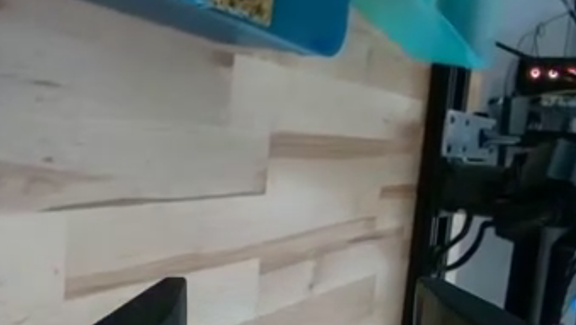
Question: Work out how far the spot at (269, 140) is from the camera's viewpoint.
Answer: 37.3 cm

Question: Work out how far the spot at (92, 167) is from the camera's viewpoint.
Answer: 25.8 cm

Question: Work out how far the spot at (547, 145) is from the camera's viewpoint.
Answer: 57.0 cm

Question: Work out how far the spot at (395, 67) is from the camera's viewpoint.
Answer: 52.6 cm

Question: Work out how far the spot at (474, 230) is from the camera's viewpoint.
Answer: 65.6 cm

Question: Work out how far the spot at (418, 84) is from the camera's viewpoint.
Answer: 57.8 cm

